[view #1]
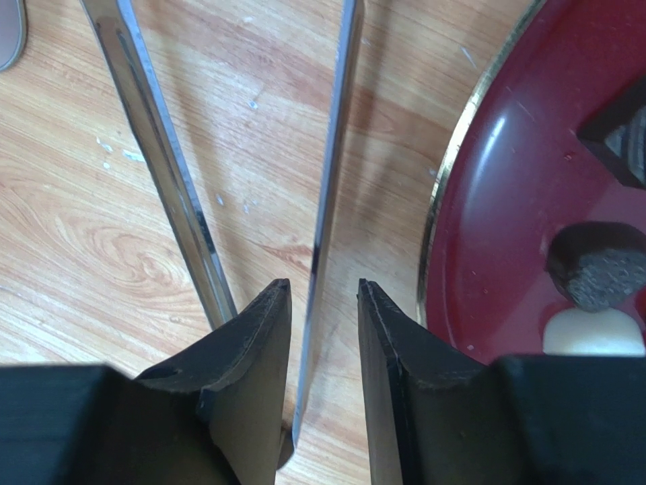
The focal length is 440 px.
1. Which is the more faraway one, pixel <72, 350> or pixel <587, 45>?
pixel <72, 350>
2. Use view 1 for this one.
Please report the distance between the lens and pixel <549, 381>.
3cm
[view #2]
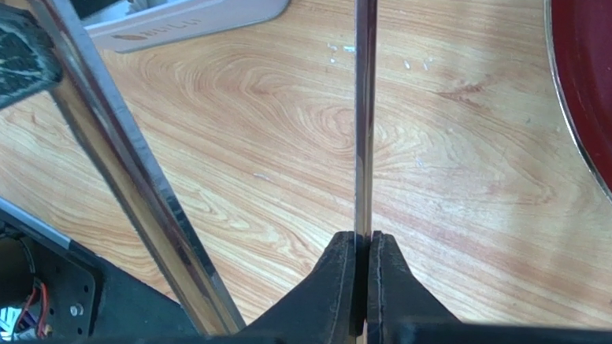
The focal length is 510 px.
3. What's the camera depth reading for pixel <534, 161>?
25cm
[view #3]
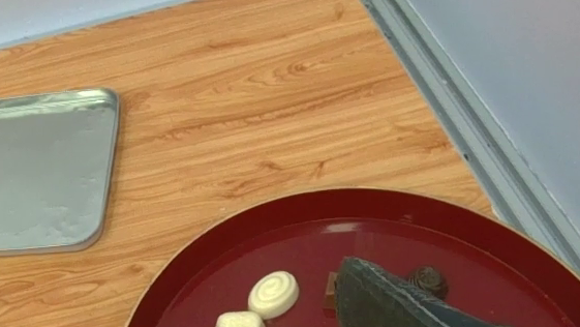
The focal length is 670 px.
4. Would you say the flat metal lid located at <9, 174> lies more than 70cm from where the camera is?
nope
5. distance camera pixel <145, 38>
69cm
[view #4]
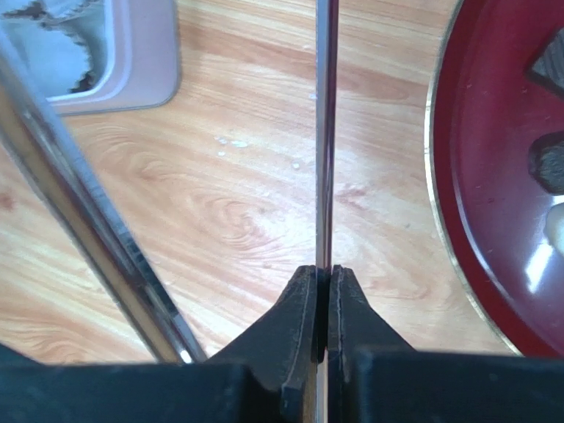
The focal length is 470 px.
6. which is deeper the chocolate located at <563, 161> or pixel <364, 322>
the chocolate located at <563, 161>
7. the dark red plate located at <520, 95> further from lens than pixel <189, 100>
nope
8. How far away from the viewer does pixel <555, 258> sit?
23cm
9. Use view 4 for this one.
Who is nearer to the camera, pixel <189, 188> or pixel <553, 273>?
pixel <553, 273>
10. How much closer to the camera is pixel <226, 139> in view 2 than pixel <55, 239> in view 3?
15cm
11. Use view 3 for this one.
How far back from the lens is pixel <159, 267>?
49cm
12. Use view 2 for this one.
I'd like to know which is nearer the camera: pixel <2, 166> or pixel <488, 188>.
pixel <488, 188>
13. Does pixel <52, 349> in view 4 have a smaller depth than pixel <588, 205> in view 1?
nope
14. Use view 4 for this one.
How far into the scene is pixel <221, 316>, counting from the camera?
31cm
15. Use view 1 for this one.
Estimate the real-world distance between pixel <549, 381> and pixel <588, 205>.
14cm
